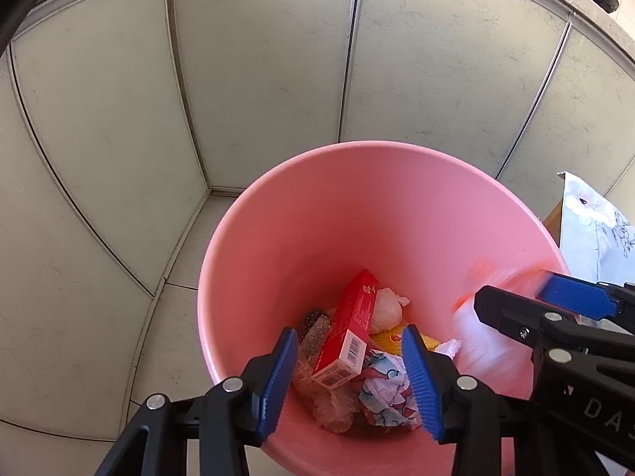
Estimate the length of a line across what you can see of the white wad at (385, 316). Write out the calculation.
Physical size: about 5.0 cm
Edge pixels: (379, 333), (395, 292)
Size in the image = sqrt((395 - 379)^2 + (333 - 292)^2) = 44 px
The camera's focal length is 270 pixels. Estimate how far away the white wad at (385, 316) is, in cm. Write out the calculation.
Depth = focal length * physical size / size in the image = 270 * 5.0 / 44 = 30.7 cm
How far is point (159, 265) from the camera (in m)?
0.535
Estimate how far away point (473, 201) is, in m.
0.196
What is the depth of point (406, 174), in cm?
20.2
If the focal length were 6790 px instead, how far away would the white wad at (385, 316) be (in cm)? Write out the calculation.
Depth = focal length * physical size / size in the image = 6790 * 5.0 / 44 = 771.6 cm
